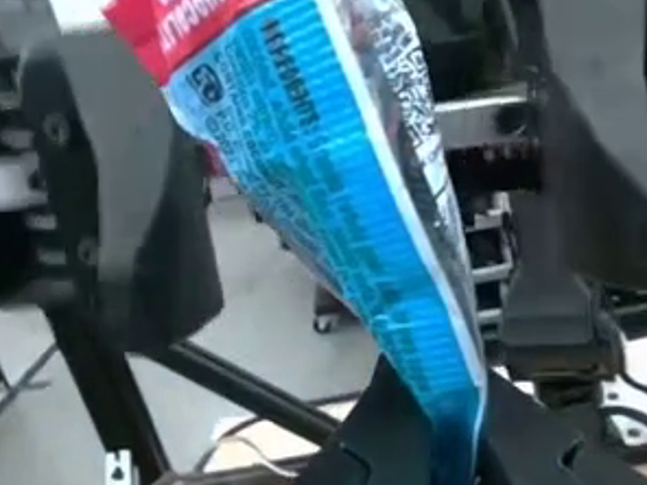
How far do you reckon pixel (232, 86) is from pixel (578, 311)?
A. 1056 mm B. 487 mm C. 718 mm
B
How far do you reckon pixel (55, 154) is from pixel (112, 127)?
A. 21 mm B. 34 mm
B
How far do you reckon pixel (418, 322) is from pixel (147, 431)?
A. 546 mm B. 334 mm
A
